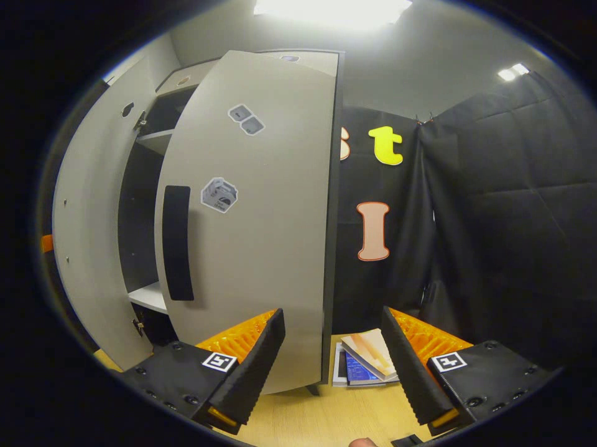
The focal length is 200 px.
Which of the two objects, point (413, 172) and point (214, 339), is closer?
point (214, 339)

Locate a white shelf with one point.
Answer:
[150,297]

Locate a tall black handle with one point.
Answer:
[177, 242]

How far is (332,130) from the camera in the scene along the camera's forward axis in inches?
13.19

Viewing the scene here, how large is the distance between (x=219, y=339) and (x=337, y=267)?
34.38 inches

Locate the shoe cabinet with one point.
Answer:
(153, 180)

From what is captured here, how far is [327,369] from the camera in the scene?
0.352 m

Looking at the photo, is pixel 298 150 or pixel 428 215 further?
pixel 428 215

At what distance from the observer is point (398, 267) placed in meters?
0.895

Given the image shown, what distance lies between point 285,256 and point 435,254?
2.824ft

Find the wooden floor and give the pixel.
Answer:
[321,416]

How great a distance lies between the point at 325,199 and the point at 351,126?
88.1 cm

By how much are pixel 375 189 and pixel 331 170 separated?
70.1 cm

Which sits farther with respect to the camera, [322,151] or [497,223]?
[497,223]

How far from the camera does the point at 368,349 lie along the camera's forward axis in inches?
20.00

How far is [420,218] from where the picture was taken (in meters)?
0.883

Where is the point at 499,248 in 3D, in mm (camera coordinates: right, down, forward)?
(679, 96, 409)

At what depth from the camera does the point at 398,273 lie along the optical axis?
0.891 m

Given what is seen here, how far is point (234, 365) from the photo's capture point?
0.064 m

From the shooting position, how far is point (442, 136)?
2.410ft

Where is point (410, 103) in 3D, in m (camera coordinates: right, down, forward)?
(0.702, -0.947, 0.955)
